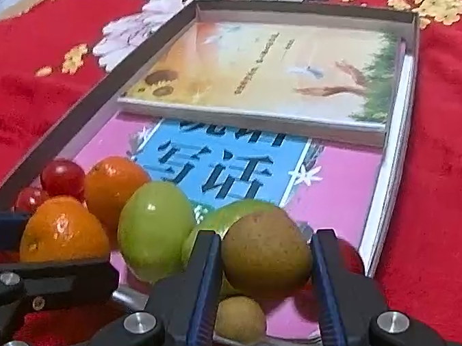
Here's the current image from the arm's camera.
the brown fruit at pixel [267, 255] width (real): 0.024 m.
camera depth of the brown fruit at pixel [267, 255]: 0.108 m.
